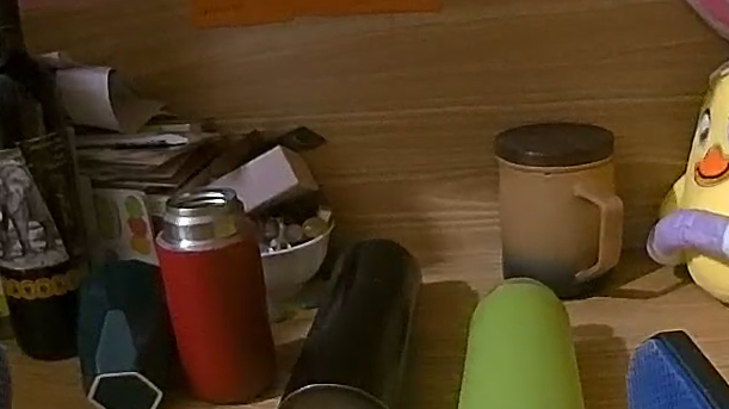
Before I pick it up, is the red flask seen at (207,254) wider than 14 centimetres?
A) Yes
B) No
B

What's the straight distance from the wine bottle seen at (20,141) over to the red flask seen at (207,254)?
A) 9.2 centimetres
B) 5.2 centimetres
C) 16.1 centimetres
C

Depth estimate for the wine bottle seen at (20,141), please.
A) 224.1 centimetres
B) 78.7 centimetres
C) 46.6 centimetres
D) 132.8 centimetres
C

